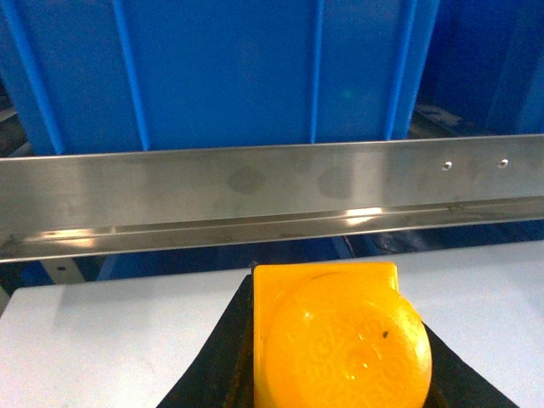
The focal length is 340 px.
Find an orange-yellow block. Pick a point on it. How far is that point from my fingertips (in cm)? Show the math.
Where the fingertips would meet: pixel (308, 289), depth ≈ 10.0 cm
Orange-yellow block: pixel (341, 342), depth ≈ 6.1 cm
Ahead = object depth - fingertip depth = 6.1 - 10.0 = -3.9 cm
Right of the fingertips ≈ 0.3 cm
Down from the fingertips ≈ 0.1 cm
Total distance = √(ahead² + right² + down²) = √((-3.9)² + 0.3² + 0.1²) = 3.9 cm
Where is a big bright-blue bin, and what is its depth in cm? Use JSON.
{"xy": [104, 76], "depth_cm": 24.5}
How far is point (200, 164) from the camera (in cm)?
28.0
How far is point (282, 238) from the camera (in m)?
0.325
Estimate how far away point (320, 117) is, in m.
0.282
